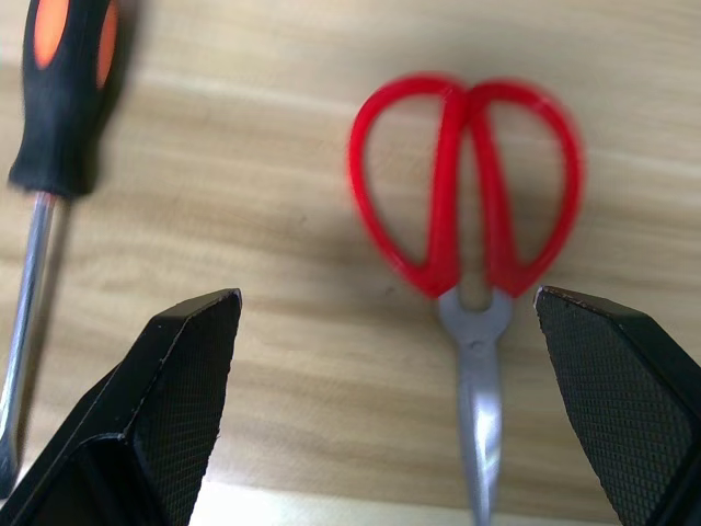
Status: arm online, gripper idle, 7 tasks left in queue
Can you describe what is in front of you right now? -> I see a pair of red-handled scissors lying on a light wood-grain surface, with a black and orange screwdriver off to the left. My two black gripper fingers reach in from the lower left and lower right.
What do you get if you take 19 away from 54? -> 35
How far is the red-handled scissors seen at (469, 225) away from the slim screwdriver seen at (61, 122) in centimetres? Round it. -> 15 cm
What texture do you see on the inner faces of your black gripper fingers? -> A fine grid-like texture
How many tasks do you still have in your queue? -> 7 tasks
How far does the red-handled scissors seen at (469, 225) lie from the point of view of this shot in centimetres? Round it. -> 16 cm
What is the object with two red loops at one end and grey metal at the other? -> It is a pair of scissors.
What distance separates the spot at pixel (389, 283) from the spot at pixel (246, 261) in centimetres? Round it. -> 5 cm
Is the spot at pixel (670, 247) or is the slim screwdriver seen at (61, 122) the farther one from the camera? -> the spot at pixel (670, 247)
